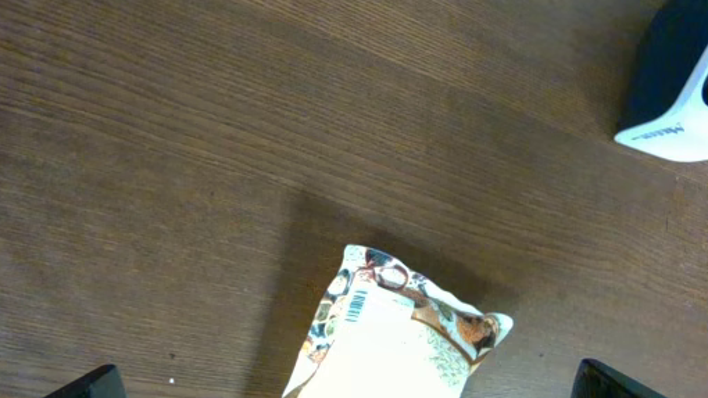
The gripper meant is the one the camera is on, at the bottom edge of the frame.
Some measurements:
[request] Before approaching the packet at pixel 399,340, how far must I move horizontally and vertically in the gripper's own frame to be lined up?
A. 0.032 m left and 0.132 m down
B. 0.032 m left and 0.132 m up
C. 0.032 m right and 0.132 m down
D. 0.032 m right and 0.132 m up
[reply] C
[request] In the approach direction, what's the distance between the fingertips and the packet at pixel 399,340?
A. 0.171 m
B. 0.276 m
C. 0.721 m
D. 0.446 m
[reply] A
